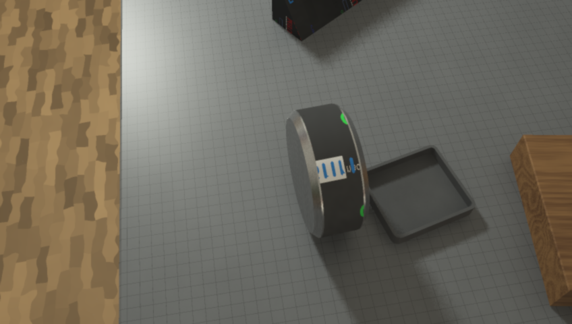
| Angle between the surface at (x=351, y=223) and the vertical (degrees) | 3 |
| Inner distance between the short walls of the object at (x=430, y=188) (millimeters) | 61 |
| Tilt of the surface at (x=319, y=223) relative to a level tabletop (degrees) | 84 |
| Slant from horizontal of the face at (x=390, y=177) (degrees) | 0 |
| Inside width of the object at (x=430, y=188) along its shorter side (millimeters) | 54 |
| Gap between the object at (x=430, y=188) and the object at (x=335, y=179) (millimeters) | 13 |
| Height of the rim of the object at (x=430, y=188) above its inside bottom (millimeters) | 8 |
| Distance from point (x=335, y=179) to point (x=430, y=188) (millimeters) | 112 |
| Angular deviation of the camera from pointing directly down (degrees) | 33 |
